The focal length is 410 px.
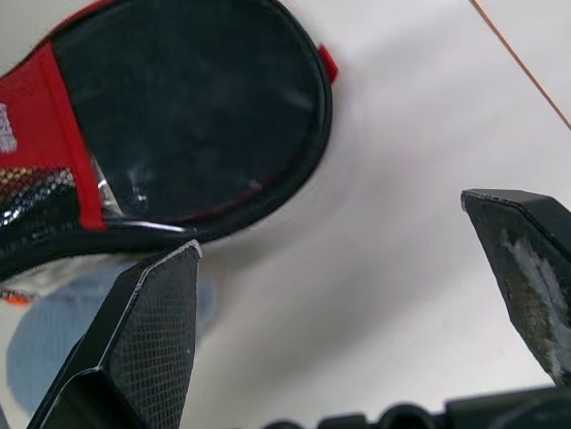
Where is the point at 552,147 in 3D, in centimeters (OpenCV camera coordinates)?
(18.6, -4.7, 27.8)

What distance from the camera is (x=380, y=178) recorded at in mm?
260

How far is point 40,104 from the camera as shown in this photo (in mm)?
231

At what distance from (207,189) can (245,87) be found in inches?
2.71

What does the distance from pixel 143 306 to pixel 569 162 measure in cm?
30.5

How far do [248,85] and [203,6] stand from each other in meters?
0.061

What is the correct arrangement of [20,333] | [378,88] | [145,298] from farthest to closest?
[378,88]
[20,333]
[145,298]

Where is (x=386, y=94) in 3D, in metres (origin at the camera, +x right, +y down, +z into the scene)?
(0.069, -0.081, 0.274)

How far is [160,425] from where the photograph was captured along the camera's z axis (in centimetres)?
7.0

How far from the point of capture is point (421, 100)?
277 millimetres

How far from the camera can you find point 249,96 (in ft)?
0.807

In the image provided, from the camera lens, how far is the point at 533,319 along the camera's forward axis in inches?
3.00

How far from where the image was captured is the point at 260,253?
0.791ft

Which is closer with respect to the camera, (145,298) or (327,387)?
(145,298)

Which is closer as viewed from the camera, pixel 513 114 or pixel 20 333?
pixel 20 333

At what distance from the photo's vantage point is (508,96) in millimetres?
284

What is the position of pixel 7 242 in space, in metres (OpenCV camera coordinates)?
(-0.148, 0.015, 0.217)

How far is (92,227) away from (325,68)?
173 mm

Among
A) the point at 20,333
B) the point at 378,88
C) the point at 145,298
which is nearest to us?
the point at 145,298

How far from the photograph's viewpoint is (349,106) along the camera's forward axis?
268mm

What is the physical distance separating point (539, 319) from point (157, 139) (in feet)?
0.678

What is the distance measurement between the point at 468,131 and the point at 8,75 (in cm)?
29.1
